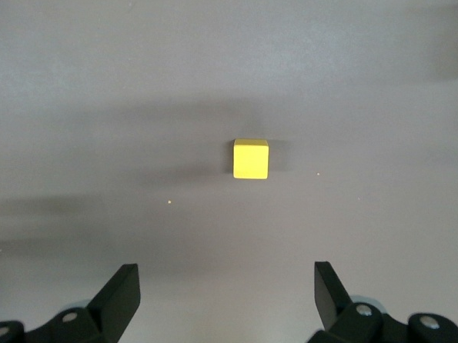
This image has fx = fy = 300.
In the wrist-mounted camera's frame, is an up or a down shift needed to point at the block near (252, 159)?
up
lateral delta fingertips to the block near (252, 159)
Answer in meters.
right by 0.021
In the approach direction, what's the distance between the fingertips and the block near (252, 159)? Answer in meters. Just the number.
0.266
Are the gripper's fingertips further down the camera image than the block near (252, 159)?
yes
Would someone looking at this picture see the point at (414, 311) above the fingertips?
no
